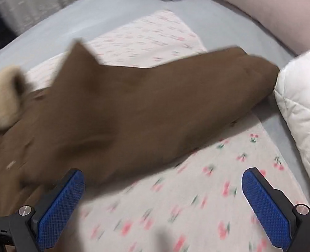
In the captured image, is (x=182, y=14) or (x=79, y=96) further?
(x=182, y=14)

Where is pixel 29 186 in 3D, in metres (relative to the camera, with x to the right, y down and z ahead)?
(-0.152, 0.075, 0.186)

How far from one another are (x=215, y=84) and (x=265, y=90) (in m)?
0.070

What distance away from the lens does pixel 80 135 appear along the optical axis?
8.46 inches

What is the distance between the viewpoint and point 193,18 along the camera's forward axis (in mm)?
413

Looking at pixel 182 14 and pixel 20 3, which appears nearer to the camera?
pixel 182 14

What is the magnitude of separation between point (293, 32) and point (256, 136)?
204mm

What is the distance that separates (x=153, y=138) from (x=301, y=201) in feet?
0.619

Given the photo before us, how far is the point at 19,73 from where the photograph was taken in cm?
37.5

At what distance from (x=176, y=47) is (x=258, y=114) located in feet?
0.698

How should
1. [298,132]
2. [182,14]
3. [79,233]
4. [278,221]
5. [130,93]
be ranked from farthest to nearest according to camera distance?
[182,14] > [130,93] > [79,233] > [298,132] > [278,221]

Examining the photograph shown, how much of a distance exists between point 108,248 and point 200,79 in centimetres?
25.4

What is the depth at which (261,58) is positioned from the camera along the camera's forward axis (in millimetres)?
220

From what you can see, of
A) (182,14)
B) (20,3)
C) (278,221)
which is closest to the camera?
(278,221)

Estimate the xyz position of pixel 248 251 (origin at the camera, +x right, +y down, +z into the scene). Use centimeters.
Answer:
(8.9, 12.5, 14.1)

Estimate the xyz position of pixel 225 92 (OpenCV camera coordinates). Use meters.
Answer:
(0.089, -0.041, 0.224)

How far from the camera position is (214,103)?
0.222 metres

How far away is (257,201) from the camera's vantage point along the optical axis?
8.6 centimetres

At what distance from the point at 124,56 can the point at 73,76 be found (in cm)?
17.0

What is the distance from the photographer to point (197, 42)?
346 millimetres

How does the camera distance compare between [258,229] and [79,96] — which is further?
[79,96]

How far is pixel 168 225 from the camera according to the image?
178 millimetres

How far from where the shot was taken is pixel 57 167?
192 millimetres
